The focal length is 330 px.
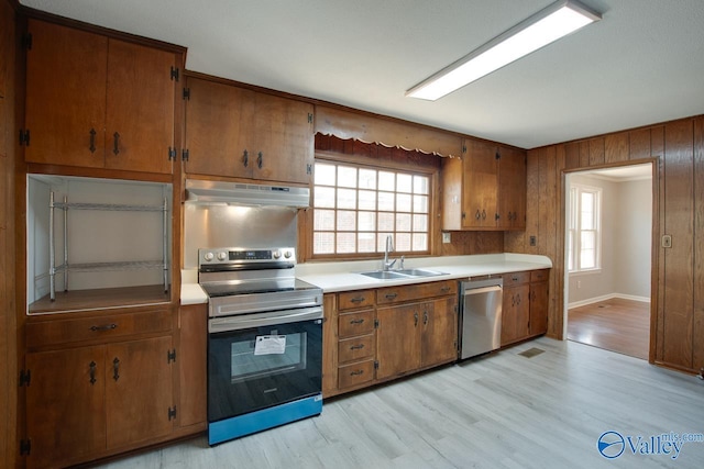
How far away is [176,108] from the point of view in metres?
2.00

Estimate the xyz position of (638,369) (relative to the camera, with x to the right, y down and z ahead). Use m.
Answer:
(2.77, 1.31, 3.19)

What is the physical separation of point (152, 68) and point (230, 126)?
22.9 inches

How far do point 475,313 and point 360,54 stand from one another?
2.59 metres

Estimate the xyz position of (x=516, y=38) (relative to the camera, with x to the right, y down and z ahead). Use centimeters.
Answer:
(91, -108, 182)

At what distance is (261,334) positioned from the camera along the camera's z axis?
2.15m

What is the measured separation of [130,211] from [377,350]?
213cm

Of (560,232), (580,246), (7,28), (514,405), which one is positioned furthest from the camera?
(580,246)

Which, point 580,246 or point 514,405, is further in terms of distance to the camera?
point 580,246

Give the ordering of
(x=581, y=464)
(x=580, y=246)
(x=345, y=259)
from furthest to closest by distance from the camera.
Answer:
(x=580, y=246), (x=345, y=259), (x=581, y=464)

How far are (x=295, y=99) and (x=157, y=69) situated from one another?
996 millimetres

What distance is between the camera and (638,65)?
6.97ft

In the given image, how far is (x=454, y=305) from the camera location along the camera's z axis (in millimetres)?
3197

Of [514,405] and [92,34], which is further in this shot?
[514,405]

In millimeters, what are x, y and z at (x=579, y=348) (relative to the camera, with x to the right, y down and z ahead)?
(2582, 1300, 3746)

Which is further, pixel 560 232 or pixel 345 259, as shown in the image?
pixel 560 232

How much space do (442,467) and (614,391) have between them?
1.89 metres

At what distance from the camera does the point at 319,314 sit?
7.77ft

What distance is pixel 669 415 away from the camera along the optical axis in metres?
2.40

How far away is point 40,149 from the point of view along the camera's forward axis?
5.55 feet

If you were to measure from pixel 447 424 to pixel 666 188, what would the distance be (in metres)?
3.20

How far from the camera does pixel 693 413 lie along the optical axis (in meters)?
2.43

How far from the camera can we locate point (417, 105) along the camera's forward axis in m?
2.88
